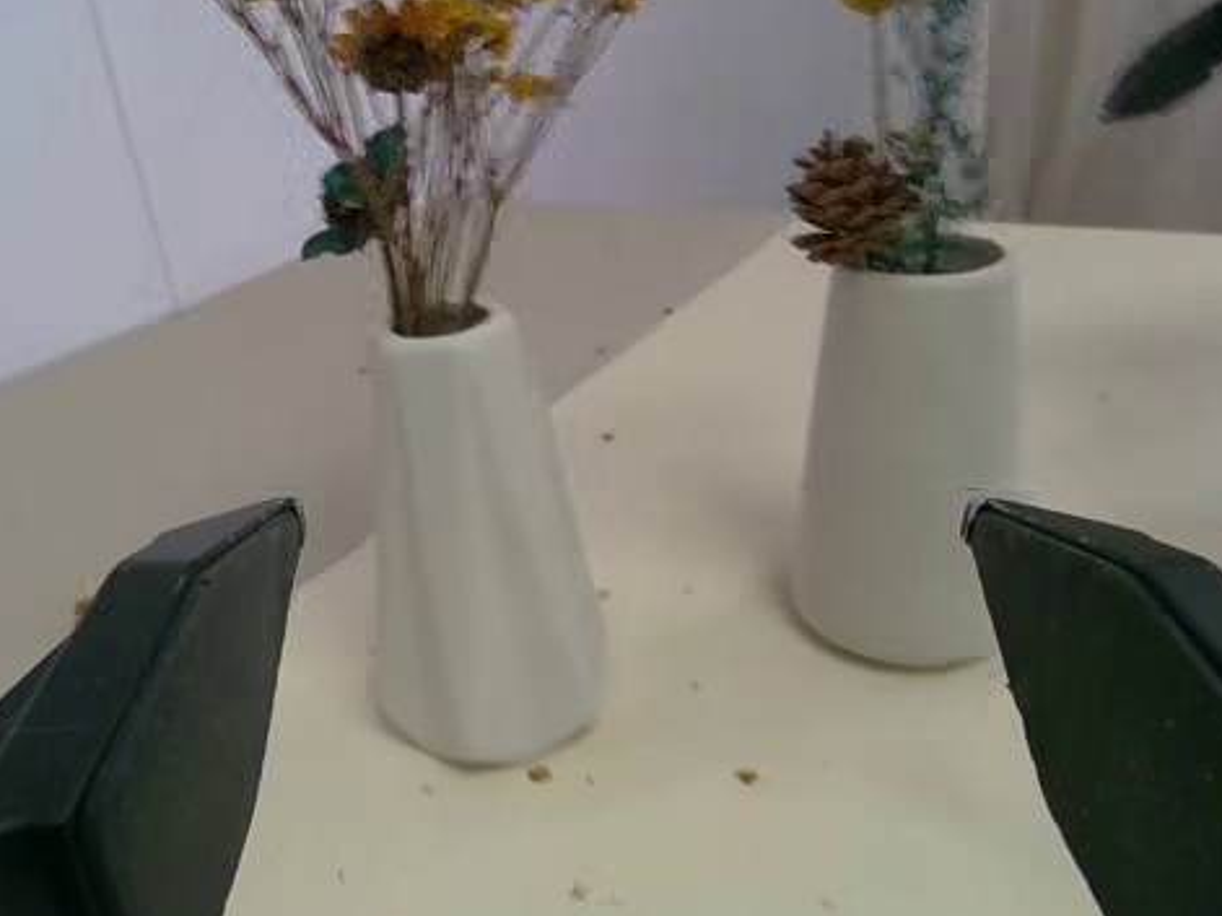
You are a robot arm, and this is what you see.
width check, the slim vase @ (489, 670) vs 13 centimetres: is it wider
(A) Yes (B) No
(B)
